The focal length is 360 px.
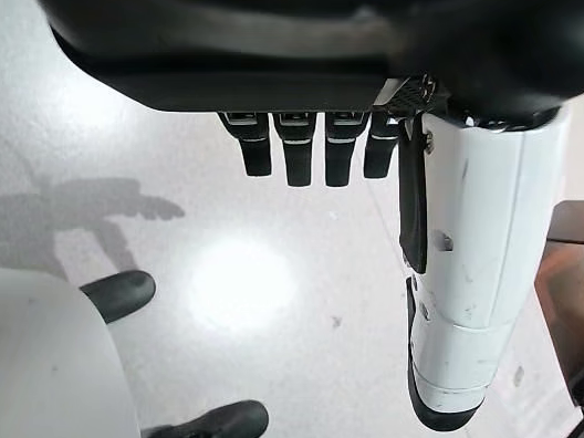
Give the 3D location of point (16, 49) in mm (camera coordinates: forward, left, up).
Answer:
(335, 246, 152)

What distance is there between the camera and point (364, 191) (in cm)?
44.2

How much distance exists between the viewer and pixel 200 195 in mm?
381

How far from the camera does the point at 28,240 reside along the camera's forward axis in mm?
332

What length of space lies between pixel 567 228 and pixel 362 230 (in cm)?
37.8

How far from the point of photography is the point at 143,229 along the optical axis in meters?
0.362

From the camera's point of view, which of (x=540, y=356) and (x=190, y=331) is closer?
(x=190, y=331)

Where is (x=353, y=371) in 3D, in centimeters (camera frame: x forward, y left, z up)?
(42.0, -7.2, -17.7)

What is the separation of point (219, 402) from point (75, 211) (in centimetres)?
22.8

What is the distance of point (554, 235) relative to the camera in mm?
555

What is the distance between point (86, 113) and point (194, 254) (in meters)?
0.167

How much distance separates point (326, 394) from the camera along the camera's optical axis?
0.407 metres

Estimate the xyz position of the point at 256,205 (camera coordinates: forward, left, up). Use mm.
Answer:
(399, 39, 15)

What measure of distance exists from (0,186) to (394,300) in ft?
1.367

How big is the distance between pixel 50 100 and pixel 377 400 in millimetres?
466

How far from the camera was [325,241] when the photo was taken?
0.422 m

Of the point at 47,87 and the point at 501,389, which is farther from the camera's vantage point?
the point at 501,389

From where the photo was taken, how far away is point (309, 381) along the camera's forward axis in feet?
1.320

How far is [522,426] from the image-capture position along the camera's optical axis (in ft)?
1.630

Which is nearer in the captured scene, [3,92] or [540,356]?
[3,92]

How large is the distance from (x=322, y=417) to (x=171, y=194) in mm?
291
